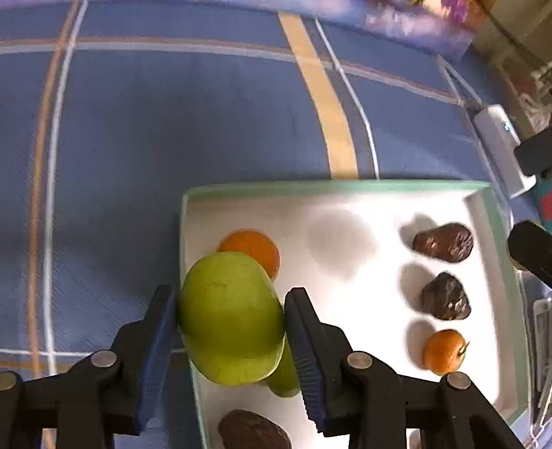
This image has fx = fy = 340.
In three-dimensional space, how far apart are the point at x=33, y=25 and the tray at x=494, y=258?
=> approximately 46.9 cm
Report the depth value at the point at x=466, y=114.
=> approximately 36.9 cm
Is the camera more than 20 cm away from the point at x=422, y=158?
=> yes
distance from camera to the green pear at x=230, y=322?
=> approximately 10.5 cm
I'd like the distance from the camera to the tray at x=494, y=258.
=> approximately 28.4 cm
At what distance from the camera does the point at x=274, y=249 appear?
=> approximately 18.4 cm
